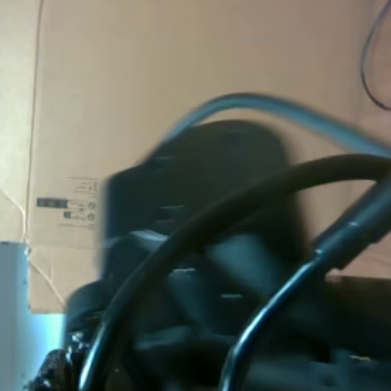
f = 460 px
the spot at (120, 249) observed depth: 151 mm
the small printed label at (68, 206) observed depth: 930 mm
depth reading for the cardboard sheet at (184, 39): 943 mm
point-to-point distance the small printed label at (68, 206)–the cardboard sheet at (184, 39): 412 mm
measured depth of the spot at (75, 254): 930 mm
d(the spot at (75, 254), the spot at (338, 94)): 633 mm
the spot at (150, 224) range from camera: 156 mm
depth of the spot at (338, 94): 1029 mm
